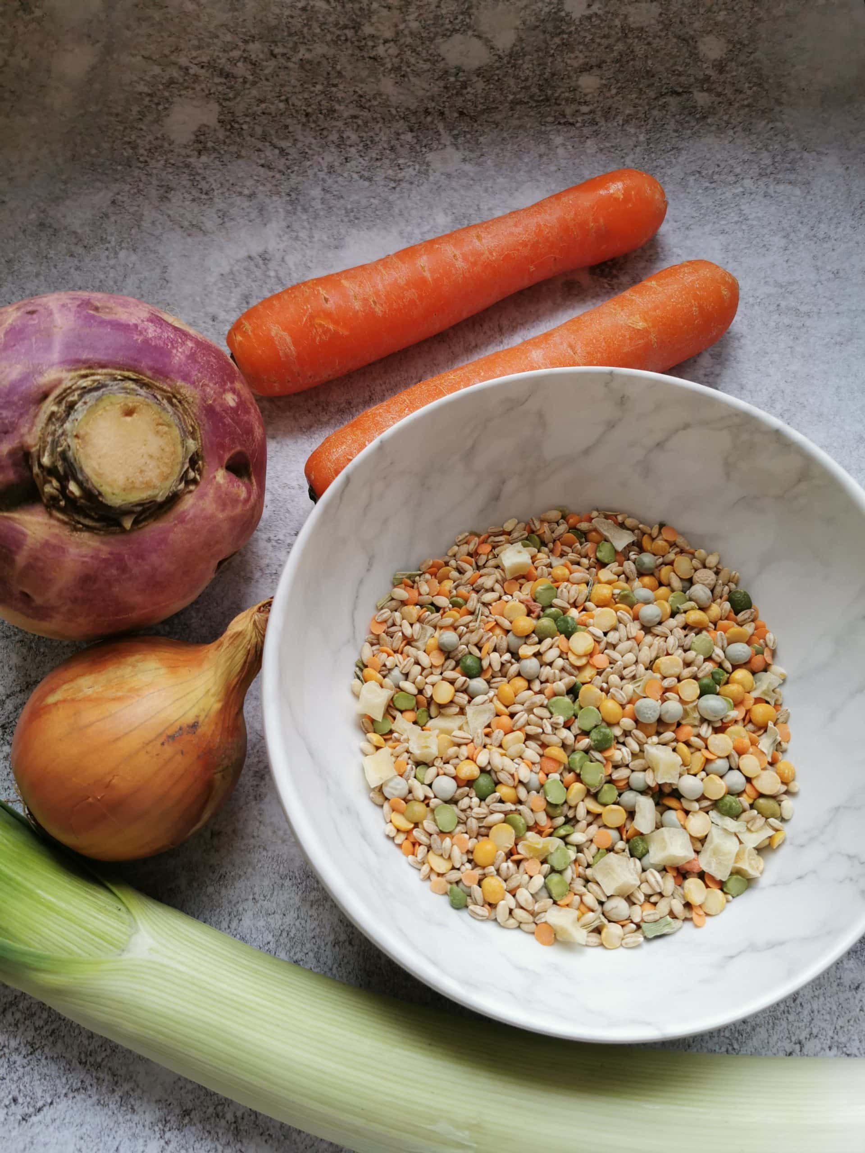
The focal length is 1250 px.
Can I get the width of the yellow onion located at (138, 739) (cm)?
6.2 centimetres.

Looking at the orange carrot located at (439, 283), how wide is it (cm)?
2.9 centimetres.

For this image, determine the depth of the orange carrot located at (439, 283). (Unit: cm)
42.1 centimetres.

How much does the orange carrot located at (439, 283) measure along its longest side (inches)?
6.1 inches.

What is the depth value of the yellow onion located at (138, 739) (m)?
0.362 metres.

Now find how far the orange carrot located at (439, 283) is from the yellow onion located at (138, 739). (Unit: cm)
18.1 centimetres.

